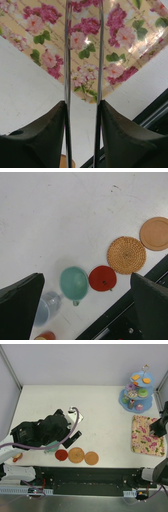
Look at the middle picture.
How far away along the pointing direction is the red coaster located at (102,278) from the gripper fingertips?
About 16.2 centimeters.
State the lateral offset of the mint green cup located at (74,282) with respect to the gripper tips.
Left 3.8 centimeters.
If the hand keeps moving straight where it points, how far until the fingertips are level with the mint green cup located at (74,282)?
About 16.1 centimeters.
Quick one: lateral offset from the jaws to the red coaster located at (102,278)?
Right 4.7 centimeters.
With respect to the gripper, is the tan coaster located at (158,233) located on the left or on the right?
Right.
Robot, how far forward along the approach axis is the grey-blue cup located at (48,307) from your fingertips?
About 7.3 centimeters.
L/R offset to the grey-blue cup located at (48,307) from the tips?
Left 10.0 centimeters.
